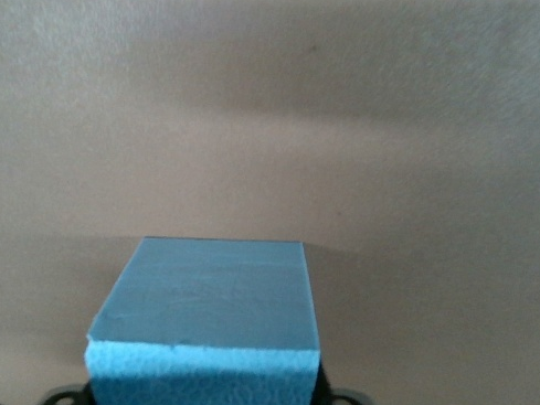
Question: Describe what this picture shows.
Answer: A blue block with a textured front face sits at the bottom of the view, with black gripper parts showing on either side of it, against a plain brownish surface.

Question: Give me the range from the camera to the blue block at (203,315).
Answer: 12.2 cm.

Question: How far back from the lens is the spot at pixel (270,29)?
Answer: 13.3 cm.

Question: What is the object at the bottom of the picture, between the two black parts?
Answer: It is a blue block that looks like foam.

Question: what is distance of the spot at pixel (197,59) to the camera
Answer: 13.6 cm.

